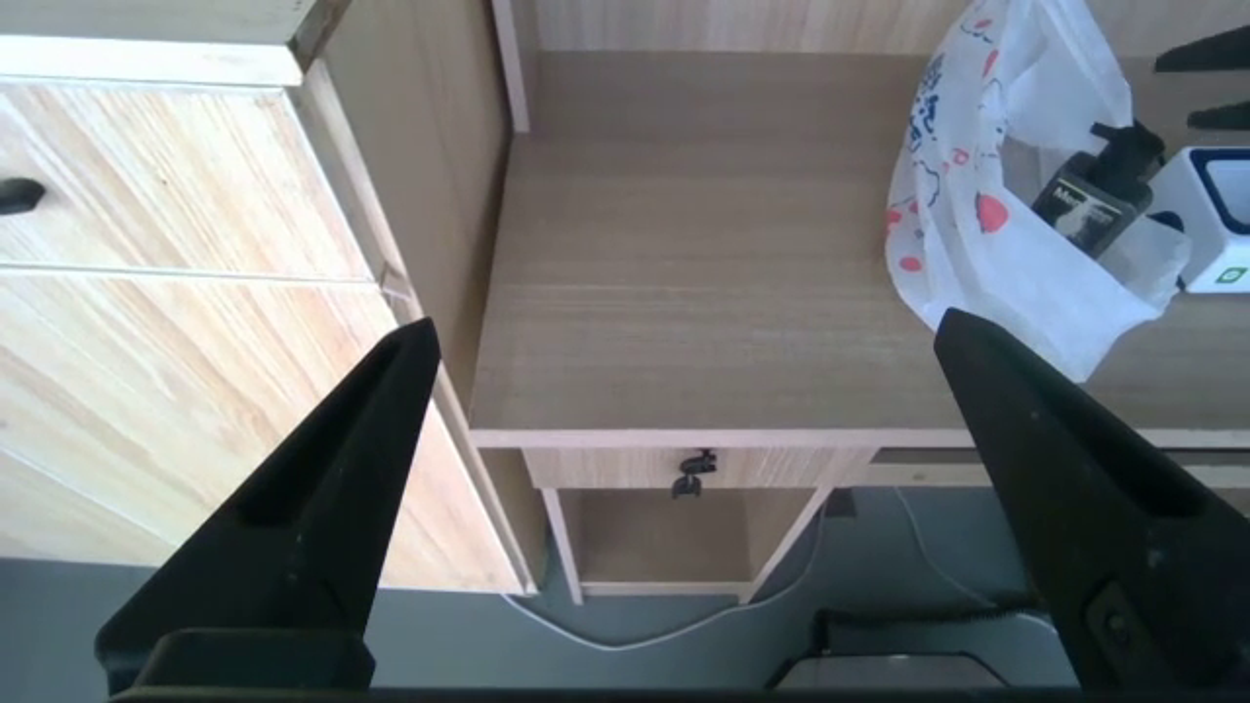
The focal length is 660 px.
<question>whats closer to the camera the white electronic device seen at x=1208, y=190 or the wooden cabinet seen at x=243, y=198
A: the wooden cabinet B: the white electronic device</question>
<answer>A: the wooden cabinet</answer>
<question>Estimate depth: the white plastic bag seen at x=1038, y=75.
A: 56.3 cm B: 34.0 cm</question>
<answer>A: 56.3 cm</answer>
